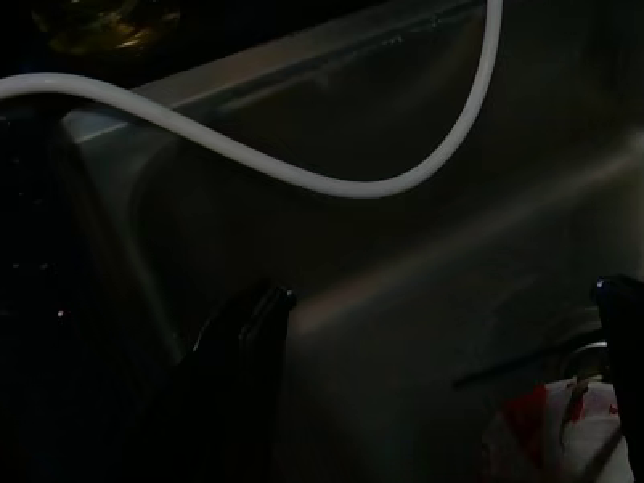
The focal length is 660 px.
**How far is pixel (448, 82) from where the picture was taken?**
44.1 cm

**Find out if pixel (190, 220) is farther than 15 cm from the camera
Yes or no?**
yes

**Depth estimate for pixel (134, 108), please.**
34.5 cm

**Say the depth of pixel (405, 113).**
43.8 cm

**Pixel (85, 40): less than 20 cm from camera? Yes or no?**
no

